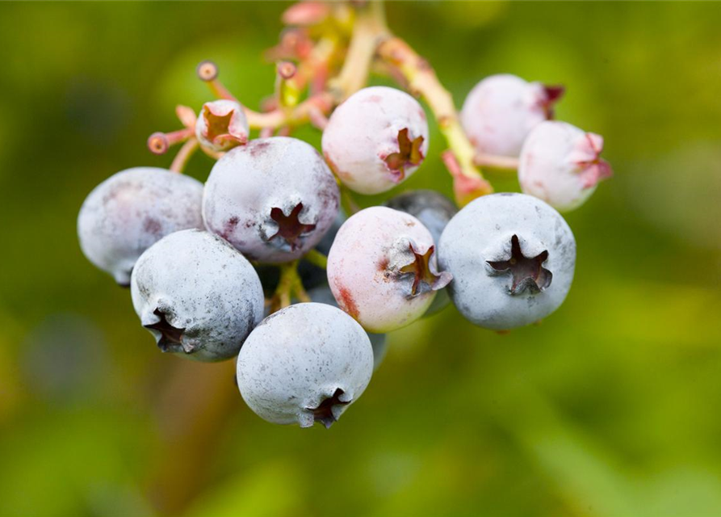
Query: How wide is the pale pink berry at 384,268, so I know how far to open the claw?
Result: 13 mm
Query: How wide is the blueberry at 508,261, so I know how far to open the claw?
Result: 14 mm
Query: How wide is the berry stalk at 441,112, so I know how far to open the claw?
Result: 3 mm
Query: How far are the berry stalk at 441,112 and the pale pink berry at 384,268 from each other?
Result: 30 mm
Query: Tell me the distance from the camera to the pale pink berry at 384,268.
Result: 113 mm
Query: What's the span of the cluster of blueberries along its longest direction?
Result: 52 mm
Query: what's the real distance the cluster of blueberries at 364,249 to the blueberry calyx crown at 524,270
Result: 17 mm
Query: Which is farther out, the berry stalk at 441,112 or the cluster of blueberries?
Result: the berry stalk
